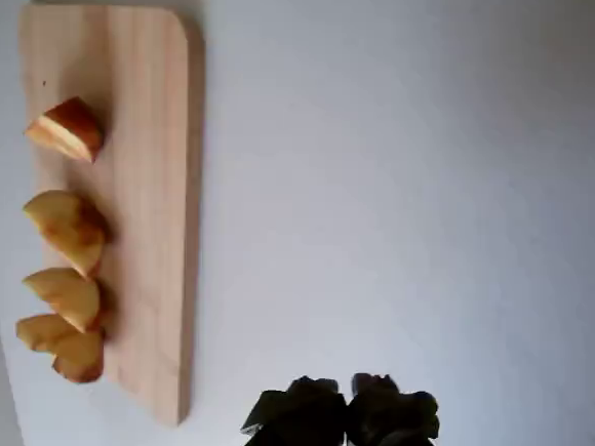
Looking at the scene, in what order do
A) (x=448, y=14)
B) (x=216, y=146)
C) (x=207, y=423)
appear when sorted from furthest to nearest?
(x=207, y=423)
(x=216, y=146)
(x=448, y=14)

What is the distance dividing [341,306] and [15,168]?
0.835 ft

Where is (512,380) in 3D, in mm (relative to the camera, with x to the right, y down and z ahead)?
(70, 52, 121)

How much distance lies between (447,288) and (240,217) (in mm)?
86

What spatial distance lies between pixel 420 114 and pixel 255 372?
5.47 inches

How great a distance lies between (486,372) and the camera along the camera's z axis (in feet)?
0.407

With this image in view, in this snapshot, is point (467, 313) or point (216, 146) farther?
point (216, 146)

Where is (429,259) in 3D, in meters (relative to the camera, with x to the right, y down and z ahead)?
(0.044, 0.013, 0.124)

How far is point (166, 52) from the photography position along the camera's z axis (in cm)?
14.6

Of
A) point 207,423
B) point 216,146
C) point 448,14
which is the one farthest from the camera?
point 207,423

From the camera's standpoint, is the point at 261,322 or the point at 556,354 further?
the point at 261,322

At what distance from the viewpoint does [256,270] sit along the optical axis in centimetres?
16.0

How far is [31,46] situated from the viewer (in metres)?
0.189

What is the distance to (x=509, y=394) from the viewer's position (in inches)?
4.82

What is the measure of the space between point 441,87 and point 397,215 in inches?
1.59

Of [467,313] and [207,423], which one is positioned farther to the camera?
[207,423]

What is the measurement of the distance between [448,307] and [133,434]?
0.858ft

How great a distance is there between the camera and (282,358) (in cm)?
16.6

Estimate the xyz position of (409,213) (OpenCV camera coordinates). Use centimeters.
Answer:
(3.7, -0.3, 12.3)

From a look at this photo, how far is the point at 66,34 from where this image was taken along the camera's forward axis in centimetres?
17.3

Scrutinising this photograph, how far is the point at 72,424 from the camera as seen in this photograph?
31.3cm

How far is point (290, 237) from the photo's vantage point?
0.147 meters

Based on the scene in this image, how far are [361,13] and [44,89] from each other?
18.1 centimetres
